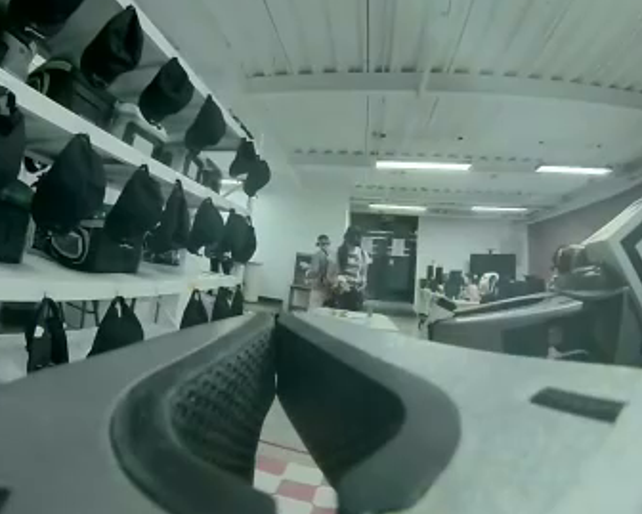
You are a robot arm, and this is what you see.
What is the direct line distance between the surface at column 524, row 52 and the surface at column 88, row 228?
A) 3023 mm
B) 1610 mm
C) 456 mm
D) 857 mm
A) 3023 mm
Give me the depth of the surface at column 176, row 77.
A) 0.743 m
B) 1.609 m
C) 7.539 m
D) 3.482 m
A) 0.743 m
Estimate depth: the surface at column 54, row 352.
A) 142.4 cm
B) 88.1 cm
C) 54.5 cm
C) 54.5 cm
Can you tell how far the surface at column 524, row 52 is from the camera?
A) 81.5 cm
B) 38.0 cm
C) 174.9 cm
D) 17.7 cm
C) 174.9 cm
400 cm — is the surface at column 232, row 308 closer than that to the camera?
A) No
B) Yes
B) Yes
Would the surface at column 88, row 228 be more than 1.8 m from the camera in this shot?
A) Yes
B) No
B) No
